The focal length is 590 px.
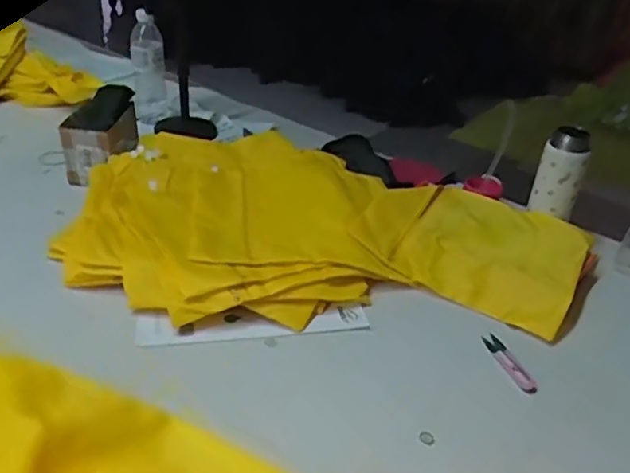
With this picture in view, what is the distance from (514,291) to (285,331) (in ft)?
1.049

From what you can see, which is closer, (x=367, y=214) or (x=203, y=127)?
(x=367, y=214)

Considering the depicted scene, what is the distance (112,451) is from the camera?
0.490 m

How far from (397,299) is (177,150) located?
46.1cm

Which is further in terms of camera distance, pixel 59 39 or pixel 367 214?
pixel 59 39

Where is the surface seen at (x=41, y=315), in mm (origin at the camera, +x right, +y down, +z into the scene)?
(-357, 104, 788)

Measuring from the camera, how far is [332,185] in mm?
984

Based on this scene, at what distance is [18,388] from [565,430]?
26.28 inches

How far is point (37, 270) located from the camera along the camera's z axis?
2.778 ft

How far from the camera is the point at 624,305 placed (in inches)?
39.27

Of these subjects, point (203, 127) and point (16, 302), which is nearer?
point (16, 302)

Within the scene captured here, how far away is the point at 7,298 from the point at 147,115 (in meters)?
0.565

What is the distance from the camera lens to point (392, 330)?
764 mm

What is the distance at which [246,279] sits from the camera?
75.9cm

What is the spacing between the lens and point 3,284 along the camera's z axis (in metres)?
0.837

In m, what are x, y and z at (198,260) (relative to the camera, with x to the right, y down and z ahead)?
(-0.150, 0.032, 0.774)

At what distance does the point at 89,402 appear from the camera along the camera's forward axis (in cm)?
52.3

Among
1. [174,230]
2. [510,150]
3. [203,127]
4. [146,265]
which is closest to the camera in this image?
[146,265]

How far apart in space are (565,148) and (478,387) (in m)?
0.416

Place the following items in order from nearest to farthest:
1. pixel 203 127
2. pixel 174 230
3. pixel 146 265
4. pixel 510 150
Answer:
pixel 146 265 → pixel 174 230 → pixel 510 150 → pixel 203 127

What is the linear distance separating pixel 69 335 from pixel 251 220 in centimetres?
32.1

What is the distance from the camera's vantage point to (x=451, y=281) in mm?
843

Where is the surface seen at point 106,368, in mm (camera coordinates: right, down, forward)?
(-255, 161, 733)
